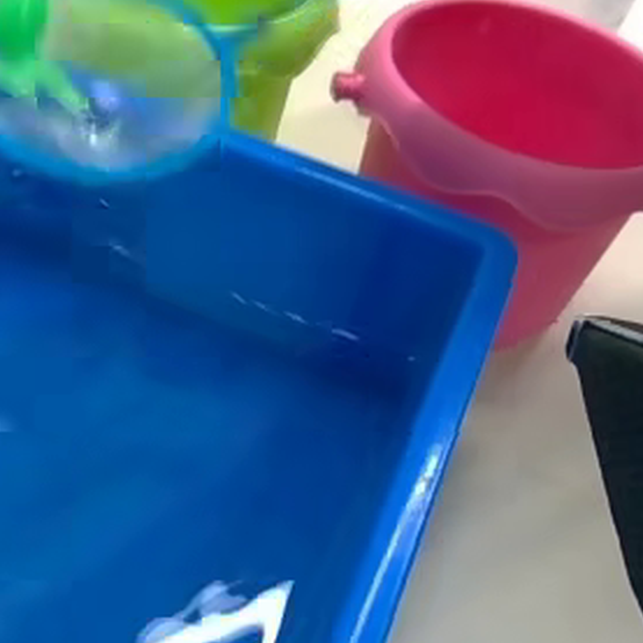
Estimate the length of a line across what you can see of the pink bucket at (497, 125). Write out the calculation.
Actual size ≈ 10.2 cm
Edge pixels: (391, 19), (611, 239)
Size in the image = √((611 - 391)² + (239 - 19)²) = 311 px
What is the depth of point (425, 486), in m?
0.21
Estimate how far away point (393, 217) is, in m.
0.27
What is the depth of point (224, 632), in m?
0.24
